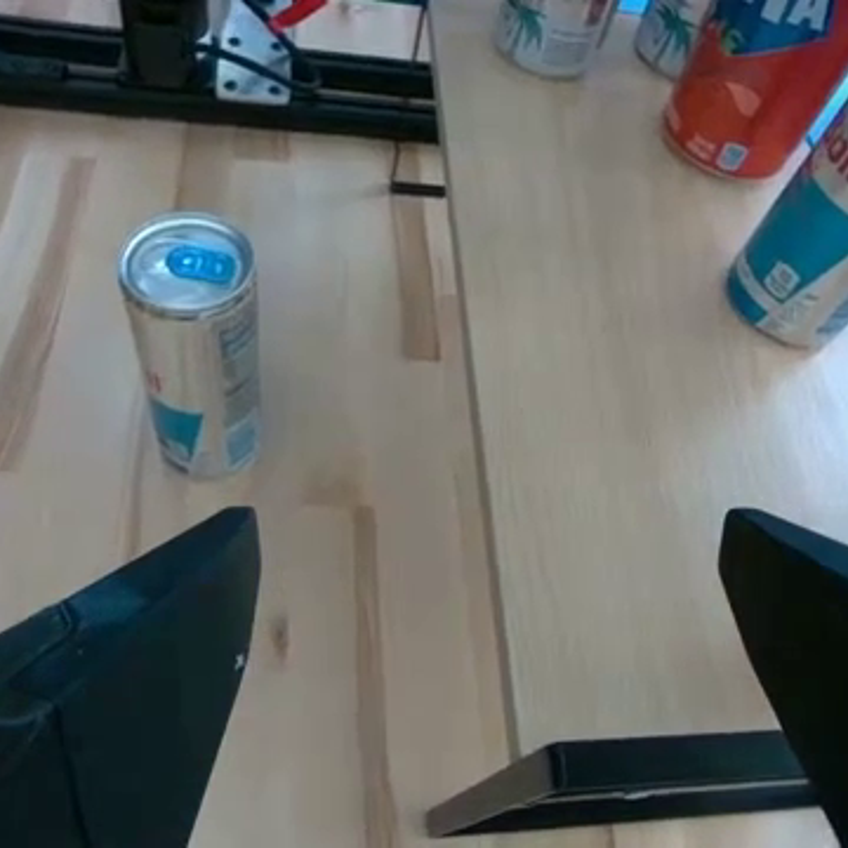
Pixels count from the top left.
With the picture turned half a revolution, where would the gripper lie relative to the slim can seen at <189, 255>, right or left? left
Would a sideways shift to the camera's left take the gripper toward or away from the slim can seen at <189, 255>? toward
